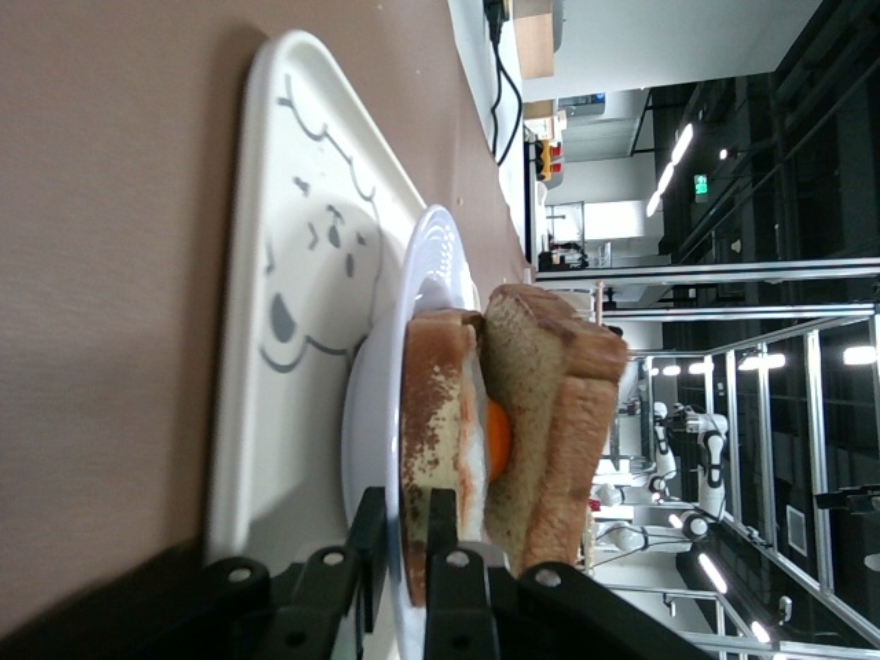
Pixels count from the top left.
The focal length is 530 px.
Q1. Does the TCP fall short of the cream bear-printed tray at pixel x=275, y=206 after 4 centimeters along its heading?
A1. no

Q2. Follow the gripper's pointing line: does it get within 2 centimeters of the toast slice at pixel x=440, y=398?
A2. no

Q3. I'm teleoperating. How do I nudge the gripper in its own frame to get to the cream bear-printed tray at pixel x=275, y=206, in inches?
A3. You'd move 1.7 inches left, 4.1 inches up and 0.7 inches forward.

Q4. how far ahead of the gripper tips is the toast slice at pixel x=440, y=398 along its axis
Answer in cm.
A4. 0.9 centimeters or so.

